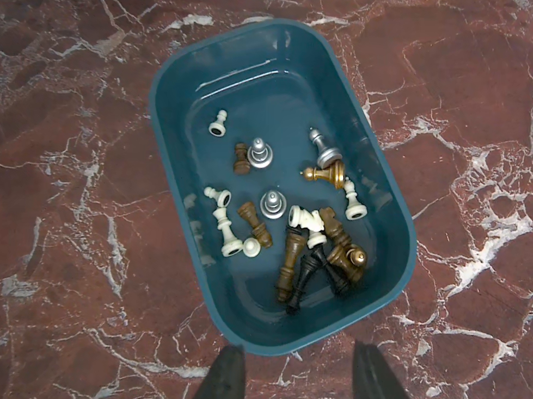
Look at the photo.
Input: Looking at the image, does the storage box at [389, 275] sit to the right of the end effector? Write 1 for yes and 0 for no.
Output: 1
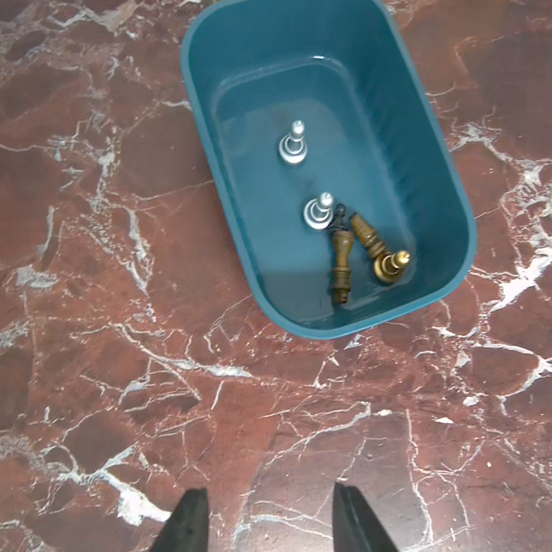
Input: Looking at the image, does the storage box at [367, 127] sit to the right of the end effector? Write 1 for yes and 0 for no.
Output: 1
